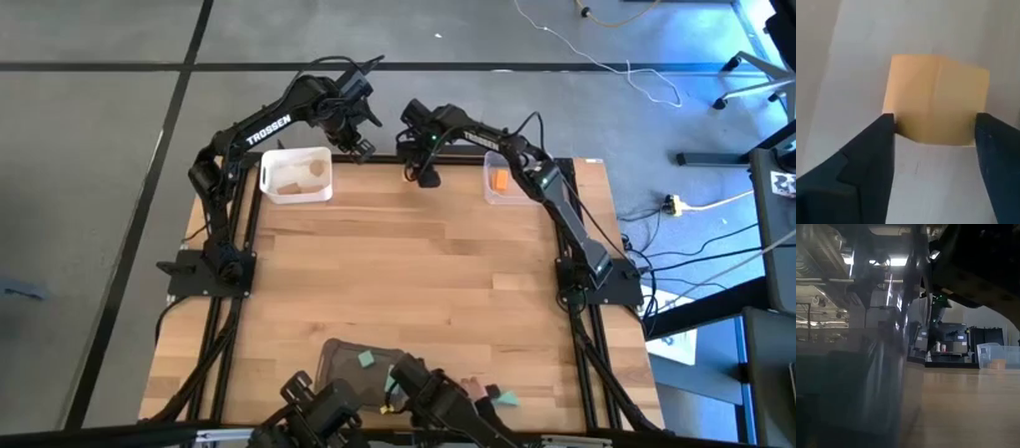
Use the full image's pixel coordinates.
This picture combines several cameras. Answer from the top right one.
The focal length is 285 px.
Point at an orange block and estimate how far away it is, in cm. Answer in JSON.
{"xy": [937, 98], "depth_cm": 10.1}
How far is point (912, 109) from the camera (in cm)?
10.4
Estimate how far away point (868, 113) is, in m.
0.13
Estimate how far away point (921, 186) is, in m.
0.13
